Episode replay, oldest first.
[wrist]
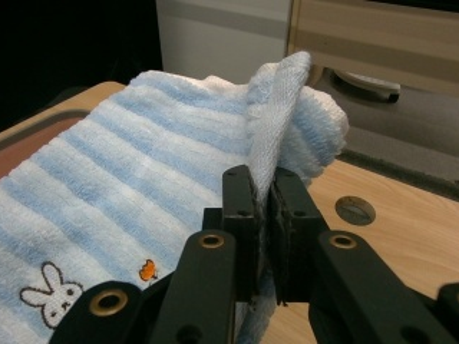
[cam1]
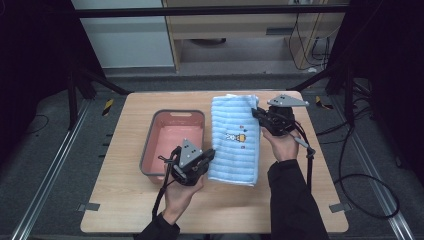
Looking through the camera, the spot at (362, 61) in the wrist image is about 125.4 centimeters away.
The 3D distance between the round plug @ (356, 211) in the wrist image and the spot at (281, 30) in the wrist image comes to 114.3 centimeters.
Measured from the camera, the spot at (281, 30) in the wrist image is 132.5 centimeters away.
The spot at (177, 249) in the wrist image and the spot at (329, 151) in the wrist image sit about 7.5 centimeters from each other.
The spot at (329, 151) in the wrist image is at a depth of 13.3 centimeters.
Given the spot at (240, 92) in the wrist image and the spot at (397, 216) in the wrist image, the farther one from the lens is the spot at (397, 216) in the wrist image.
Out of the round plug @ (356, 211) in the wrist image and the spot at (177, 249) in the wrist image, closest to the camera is the spot at (177, 249) in the wrist image.
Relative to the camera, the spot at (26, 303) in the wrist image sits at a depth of 11.4 centimeters.
